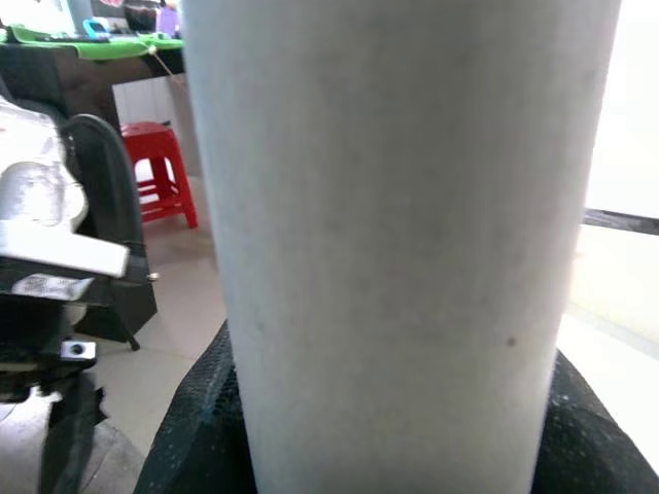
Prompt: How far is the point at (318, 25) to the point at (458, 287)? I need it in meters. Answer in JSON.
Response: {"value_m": 0.032}

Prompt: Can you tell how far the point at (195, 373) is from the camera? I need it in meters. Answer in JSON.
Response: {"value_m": 0.069}

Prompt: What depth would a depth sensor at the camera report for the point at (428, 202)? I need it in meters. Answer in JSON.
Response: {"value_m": 0.045}

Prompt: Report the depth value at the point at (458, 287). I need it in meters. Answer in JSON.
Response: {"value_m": 0.049}

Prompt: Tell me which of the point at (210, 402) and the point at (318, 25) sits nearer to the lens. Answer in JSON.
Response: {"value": "point at (318, 25)"}

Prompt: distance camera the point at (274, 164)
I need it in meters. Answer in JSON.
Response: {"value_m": 0.047}

